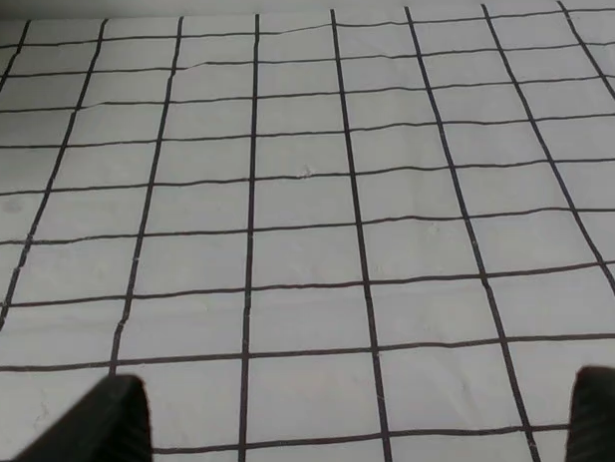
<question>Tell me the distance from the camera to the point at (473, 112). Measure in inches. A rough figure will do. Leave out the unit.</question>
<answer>19</answer>
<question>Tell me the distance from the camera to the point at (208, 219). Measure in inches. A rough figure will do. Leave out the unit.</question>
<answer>16</answer>
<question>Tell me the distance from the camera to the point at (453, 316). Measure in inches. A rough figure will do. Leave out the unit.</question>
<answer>14</answer>
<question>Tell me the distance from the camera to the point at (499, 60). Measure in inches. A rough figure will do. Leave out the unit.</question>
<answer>20</answer>
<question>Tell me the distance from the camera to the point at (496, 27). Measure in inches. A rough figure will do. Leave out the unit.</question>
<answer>22</answer>
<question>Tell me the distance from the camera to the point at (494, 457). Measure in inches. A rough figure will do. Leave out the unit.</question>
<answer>11</answer>
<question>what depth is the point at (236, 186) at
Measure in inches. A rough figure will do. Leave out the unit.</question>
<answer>17</answer>
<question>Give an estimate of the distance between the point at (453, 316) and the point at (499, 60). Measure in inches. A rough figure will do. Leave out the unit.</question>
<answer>9</answer>
